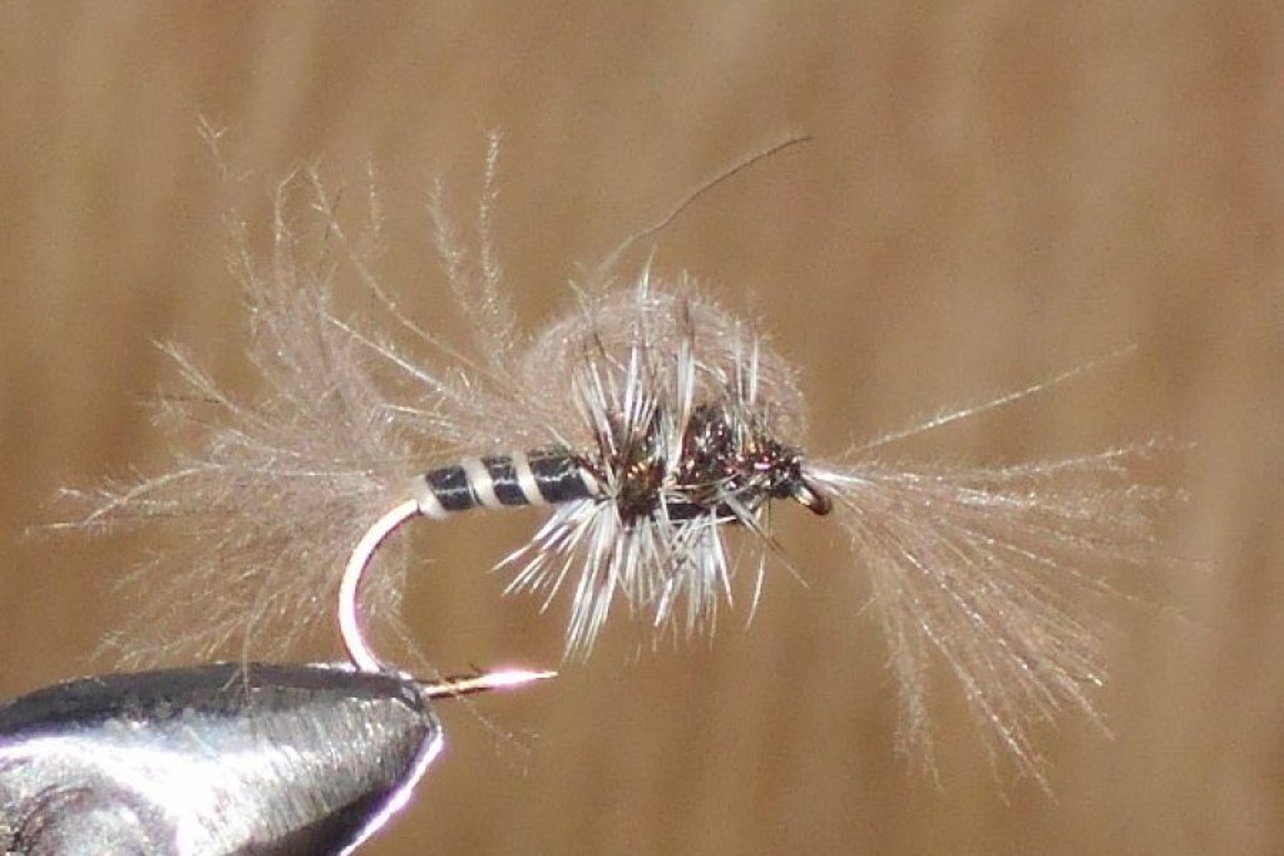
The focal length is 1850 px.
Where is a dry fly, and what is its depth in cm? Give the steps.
Position in the image: (601, 481)
Opposite edges: (164, 404), (1140, 558)
Size in pixels = sqrt((1140 - 164)**2 + (558 - 404)**2) = 988 px
Physical size ~ 1.8 cm
Distance = focal length * physical size / size in pixels = 1850 * 1.8 / 988 = 3.4 cm
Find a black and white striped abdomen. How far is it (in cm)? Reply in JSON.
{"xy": [504, 482], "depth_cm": 3.2}
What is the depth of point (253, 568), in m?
0.034
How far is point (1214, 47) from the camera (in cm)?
3.6
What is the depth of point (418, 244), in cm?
3.9
